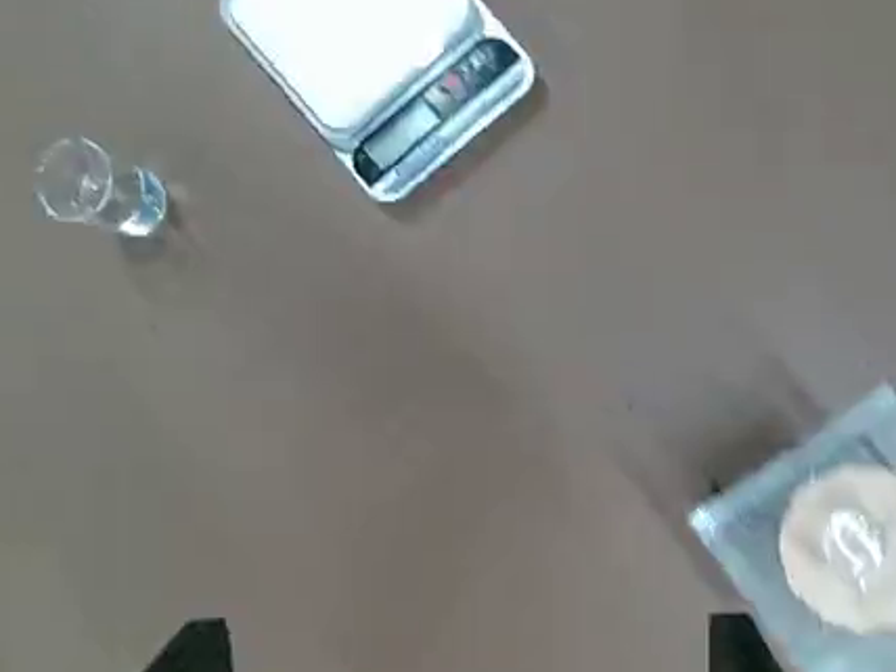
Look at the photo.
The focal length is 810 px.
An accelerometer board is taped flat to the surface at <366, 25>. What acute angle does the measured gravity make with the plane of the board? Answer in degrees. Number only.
89
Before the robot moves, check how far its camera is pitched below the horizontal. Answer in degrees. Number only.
77
